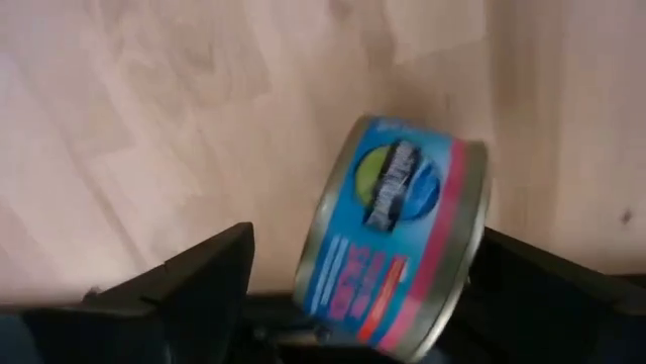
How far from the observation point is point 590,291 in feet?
0.200

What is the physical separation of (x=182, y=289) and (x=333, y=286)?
0.135 feet

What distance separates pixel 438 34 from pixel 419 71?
0.015 m

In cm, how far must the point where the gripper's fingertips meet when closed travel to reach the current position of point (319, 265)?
2.1

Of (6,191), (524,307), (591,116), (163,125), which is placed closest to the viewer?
(524,307)

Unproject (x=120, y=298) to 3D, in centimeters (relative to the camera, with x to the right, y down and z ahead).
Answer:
(-3.9, 2.1, 6.1)

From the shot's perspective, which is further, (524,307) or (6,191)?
(6,191)

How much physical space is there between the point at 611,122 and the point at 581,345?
0.111 m

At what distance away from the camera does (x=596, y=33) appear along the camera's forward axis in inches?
4.66

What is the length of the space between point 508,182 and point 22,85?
271mm

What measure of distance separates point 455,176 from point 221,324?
7.2 cm

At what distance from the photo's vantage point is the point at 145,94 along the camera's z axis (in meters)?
0.173

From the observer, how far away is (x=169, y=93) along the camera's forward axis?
0.170 m

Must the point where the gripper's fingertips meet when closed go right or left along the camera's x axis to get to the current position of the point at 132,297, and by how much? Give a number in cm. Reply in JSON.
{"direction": "left", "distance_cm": 4.7}

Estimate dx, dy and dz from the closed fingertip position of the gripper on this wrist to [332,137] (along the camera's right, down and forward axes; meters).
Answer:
(-0.007, -0.043, 0.052)

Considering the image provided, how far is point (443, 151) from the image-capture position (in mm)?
91

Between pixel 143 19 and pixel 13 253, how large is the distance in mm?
265

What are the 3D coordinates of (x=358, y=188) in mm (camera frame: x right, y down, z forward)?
(9, 1, 91)

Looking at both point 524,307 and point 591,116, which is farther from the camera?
point 591,116

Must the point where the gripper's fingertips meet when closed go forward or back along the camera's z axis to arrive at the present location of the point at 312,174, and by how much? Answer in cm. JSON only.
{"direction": "forward", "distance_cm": 6.5}

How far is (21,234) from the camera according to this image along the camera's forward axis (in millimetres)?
264

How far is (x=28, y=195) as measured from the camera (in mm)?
237

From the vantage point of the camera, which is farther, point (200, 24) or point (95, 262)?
point (95, 262)

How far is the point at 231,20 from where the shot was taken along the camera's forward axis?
5.66 inches

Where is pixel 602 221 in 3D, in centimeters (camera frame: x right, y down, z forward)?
(13.0, 1.7, 15.2)

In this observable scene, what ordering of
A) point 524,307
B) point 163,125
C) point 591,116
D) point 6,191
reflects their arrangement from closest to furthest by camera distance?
point 524,307 < point 591,116 < point 163,125 < point 6,191

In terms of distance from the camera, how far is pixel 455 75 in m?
0.136
